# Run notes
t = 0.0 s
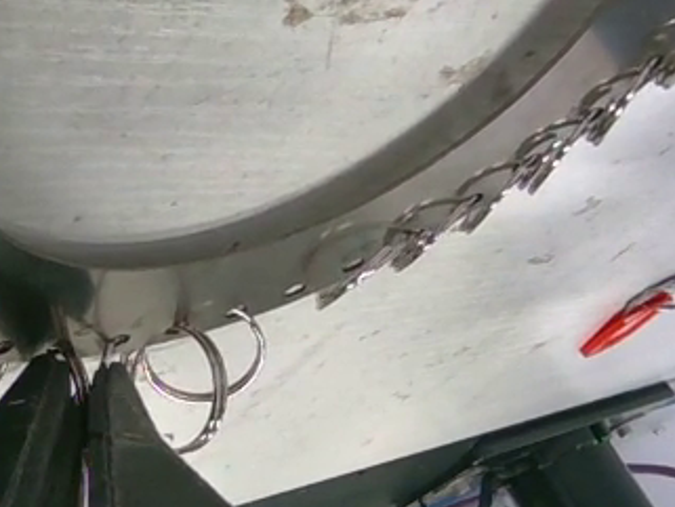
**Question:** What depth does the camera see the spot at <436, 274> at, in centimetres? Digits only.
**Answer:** 21.8

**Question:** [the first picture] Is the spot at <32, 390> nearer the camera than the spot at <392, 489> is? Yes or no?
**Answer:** yes

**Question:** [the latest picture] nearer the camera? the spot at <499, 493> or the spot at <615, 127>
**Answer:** spot at <615, 127>

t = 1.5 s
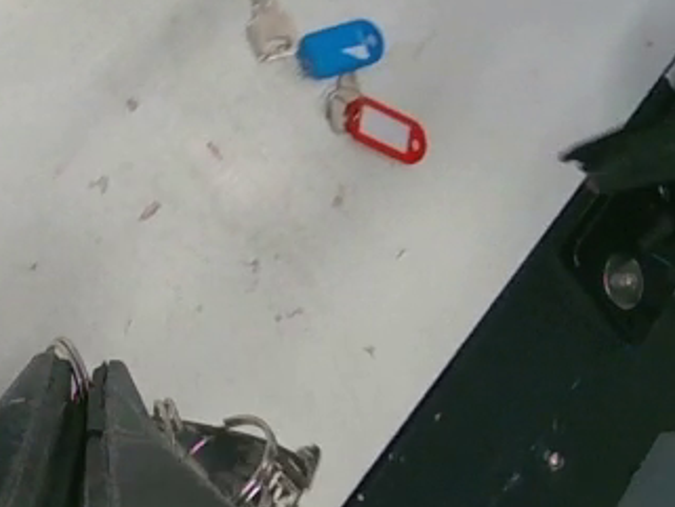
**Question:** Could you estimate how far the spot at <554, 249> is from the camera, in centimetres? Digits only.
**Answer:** 51.4

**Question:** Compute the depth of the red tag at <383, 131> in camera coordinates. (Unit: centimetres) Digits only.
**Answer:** 44.8

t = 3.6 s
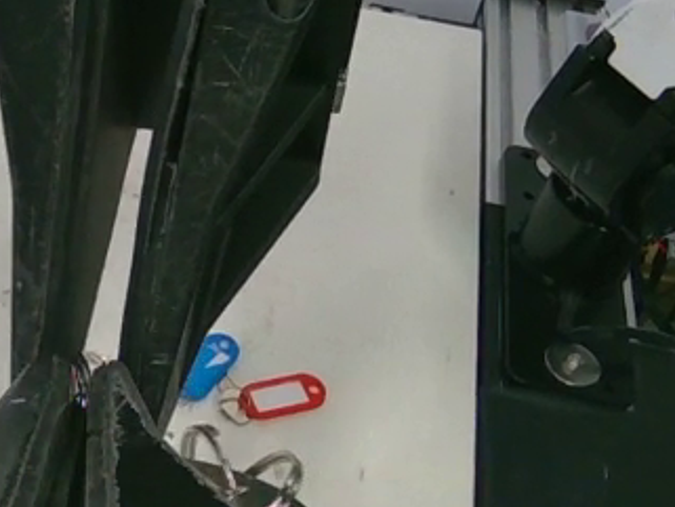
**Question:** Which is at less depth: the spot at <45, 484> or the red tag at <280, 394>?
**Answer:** spot at <45, 484>

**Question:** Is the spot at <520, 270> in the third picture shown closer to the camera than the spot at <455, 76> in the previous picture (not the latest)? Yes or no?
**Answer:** no

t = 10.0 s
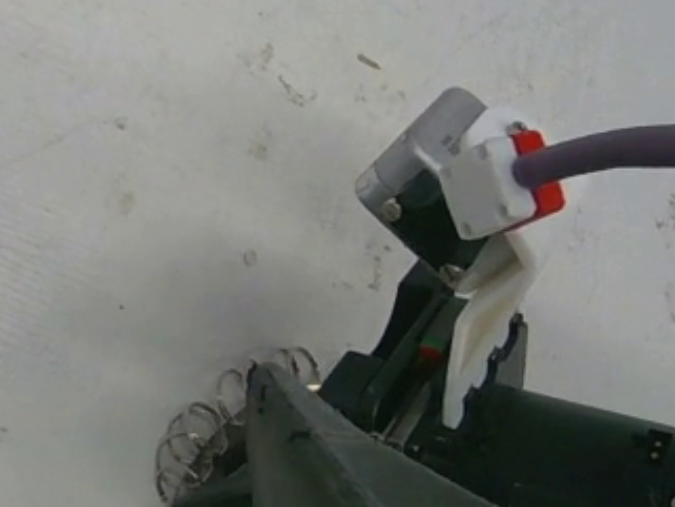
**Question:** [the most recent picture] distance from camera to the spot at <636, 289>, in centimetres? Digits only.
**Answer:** 49.6

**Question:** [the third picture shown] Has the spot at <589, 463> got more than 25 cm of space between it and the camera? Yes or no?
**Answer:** yes

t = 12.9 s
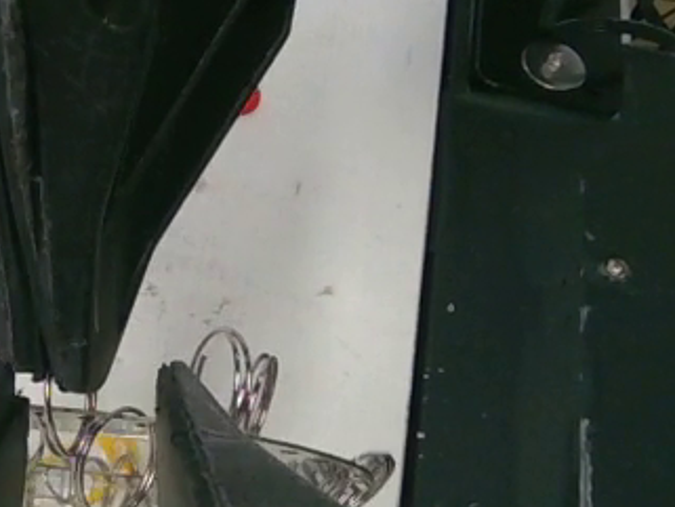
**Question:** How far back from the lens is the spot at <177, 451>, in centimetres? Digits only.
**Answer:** 10.3

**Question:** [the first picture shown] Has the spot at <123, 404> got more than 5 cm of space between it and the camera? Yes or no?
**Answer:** yes

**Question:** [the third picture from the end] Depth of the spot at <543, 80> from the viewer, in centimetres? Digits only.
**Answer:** 74.4

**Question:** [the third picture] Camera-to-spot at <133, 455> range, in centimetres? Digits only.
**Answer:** 9.6

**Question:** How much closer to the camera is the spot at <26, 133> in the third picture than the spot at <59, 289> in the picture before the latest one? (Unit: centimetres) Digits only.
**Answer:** 19.7

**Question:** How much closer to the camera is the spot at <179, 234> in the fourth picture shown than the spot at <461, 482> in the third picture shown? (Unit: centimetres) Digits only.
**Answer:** 12.1

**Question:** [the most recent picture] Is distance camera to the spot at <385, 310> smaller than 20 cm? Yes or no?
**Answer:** no

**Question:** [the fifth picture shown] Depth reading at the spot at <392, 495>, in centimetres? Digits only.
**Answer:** 34.5

